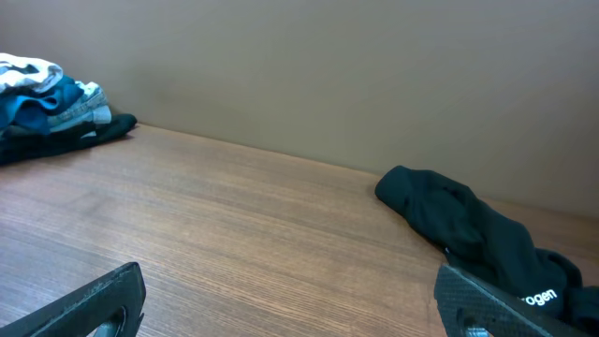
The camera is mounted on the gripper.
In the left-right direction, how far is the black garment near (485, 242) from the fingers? Right 0.227 m
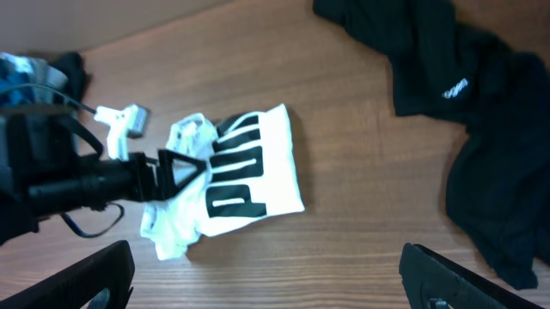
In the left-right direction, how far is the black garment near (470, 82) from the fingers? Right 0.236 m
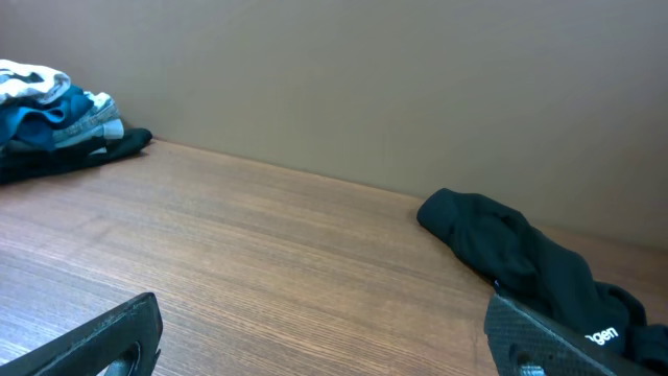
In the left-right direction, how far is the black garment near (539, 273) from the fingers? Right 0.228 m
